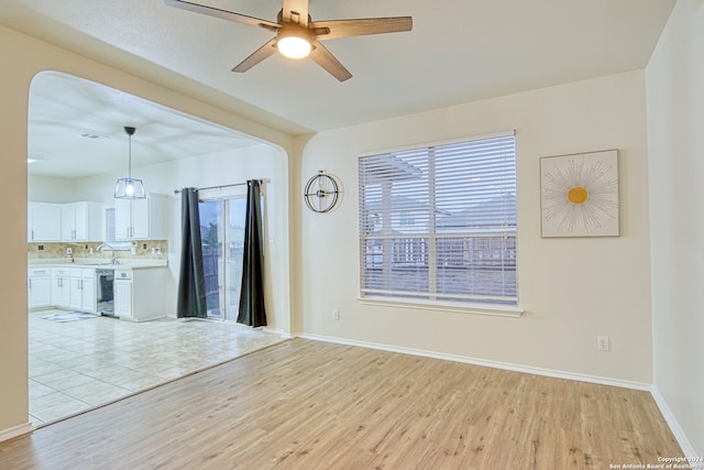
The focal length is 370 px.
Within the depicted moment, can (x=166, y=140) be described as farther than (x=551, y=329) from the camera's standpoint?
Yes

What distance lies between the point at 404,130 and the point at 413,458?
322 centimetres

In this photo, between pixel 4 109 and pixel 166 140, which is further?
pixel 166 140

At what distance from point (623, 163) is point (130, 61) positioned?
159 inches

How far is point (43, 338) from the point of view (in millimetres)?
4965

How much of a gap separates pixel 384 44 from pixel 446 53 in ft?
1.63

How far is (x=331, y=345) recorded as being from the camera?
14.8 ft

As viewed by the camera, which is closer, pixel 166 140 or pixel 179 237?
pixel 166 140

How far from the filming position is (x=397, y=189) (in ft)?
13.9

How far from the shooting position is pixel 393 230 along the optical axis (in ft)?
14.0

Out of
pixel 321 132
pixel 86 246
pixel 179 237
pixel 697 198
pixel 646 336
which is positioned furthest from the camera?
pixel 86 246

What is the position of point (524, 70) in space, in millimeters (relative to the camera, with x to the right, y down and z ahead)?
(1435, -1366, 3064)

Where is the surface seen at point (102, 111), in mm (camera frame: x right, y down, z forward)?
(-2641, -1306, 3898)

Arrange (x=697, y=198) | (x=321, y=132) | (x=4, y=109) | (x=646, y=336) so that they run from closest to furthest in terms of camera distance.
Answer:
(x=697, y=198), (x=4, y=109), (x=646, y=336), (x=321, y=132)

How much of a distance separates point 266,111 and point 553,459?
3833mm

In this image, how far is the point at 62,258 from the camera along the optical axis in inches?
313

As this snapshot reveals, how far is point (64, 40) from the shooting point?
2510 mm

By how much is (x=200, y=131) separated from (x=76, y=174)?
4580 mm

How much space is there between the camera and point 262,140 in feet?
14.6

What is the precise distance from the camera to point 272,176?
5246 millimetres

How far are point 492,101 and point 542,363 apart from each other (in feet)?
8.42

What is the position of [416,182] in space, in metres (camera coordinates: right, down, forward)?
(0.72, -0.59, 4.11)

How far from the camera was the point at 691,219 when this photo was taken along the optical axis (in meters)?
2.10
